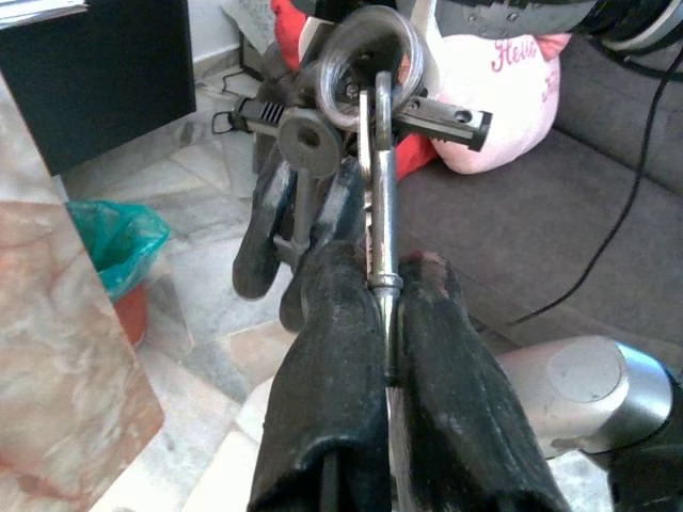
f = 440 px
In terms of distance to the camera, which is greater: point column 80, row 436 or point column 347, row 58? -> Point column 80, row 436.
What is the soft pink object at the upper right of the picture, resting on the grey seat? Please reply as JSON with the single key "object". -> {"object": "cushion or plush toy"}
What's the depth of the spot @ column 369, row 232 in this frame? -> About 8.4 centimeters.
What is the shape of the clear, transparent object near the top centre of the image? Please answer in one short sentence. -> It is round, like a ring.
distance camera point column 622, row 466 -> About 28.5 centimeters.
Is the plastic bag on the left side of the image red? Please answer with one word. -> No
